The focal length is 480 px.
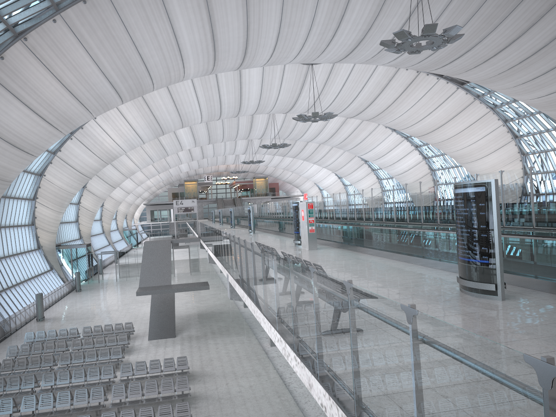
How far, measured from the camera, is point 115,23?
23.8m

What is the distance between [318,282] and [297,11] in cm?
2554

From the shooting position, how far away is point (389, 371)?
2.88 metres

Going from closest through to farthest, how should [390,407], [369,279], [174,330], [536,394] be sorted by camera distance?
[536,394]
[390,407]
[369,279]
[174,330]

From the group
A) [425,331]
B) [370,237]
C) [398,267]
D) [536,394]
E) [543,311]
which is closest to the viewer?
[536,394]

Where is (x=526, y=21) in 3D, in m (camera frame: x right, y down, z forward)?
(15.19, -11.40, 29.44)

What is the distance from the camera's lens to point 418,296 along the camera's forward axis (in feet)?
26.7

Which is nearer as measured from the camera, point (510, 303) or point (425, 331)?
point (425, 331)

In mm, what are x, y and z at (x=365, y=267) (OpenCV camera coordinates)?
(2217, 1499, 12250)

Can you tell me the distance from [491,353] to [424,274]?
897 centimetres

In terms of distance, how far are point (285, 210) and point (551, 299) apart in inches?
1079

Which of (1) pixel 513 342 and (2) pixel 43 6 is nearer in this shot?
(1) pixel 513 342

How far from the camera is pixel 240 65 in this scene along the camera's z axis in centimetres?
3230

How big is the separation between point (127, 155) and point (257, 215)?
22.6m

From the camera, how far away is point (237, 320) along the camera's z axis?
29.0 metres

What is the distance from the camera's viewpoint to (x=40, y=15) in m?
21.8

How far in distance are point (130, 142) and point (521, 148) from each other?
3965 cm

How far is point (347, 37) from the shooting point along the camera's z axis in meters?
30.3

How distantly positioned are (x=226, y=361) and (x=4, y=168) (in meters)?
17.0

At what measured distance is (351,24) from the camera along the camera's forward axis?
95.0ft

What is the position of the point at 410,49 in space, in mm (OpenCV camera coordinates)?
(6663, -7998, 24165)

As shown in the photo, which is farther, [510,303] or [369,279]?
[369,279]

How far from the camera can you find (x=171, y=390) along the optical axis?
54.9ft
